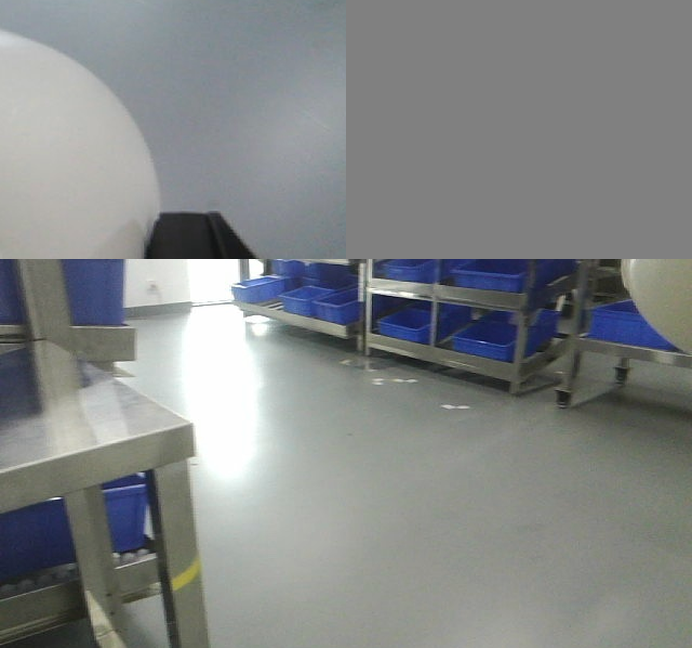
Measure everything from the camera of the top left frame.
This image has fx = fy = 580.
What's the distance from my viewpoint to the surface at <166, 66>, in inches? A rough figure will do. 61 inches
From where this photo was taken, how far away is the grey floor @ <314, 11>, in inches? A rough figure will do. 65 inches
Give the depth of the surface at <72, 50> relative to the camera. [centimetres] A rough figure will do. 161 centimetres
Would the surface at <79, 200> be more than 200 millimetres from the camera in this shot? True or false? false
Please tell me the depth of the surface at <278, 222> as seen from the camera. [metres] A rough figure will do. 1.26 metres
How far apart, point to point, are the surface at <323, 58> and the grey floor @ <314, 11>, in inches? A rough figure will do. 7 inches
